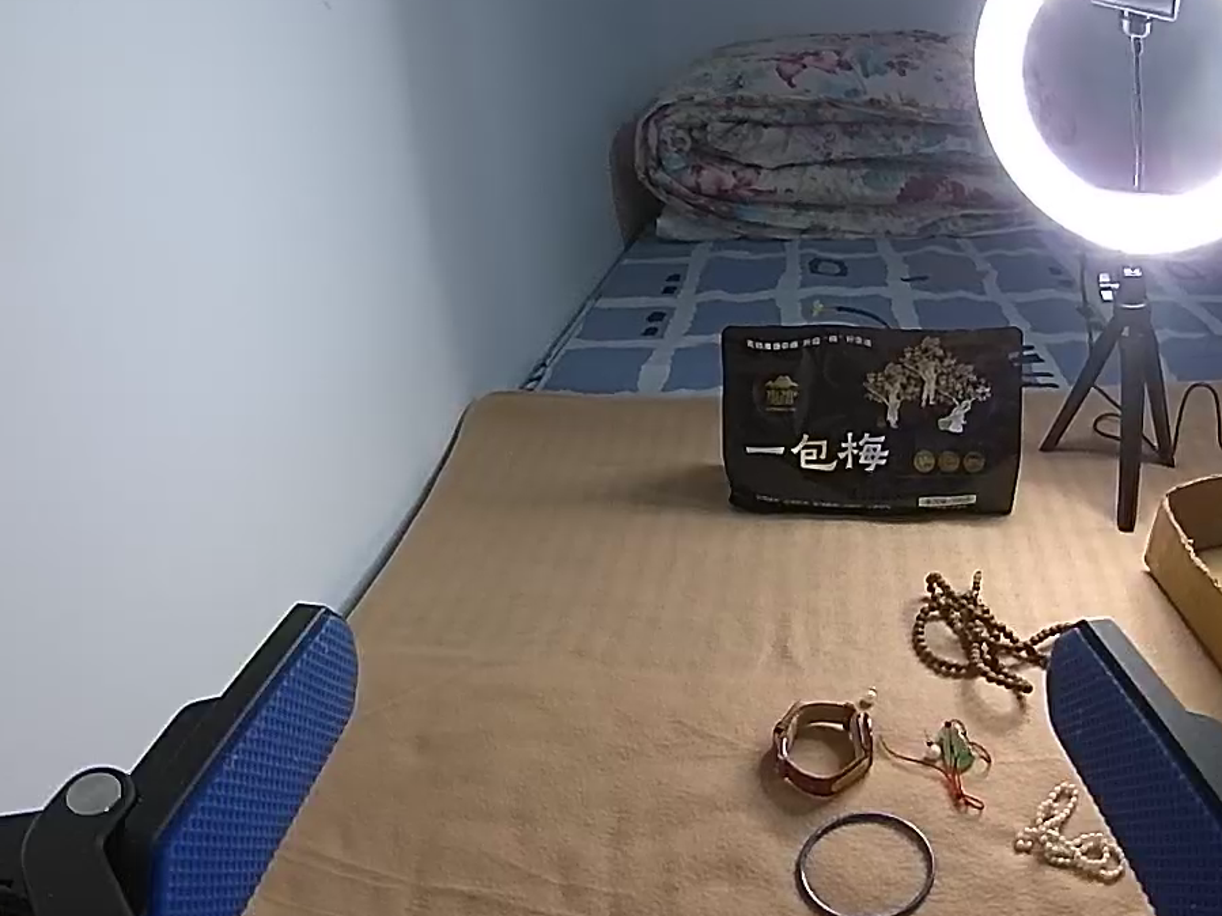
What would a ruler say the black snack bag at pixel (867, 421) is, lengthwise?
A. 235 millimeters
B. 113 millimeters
A. 235 millimeters
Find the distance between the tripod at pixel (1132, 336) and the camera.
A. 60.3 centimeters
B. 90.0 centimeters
A. 60.3 centimeters
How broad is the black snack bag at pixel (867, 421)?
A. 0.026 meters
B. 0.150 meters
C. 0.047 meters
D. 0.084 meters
B. 0.150 meters
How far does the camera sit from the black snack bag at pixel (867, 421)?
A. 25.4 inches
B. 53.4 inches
A. 25.4 inches
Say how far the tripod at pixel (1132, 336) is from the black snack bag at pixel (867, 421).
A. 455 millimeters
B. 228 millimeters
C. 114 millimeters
B. 228 millimeters
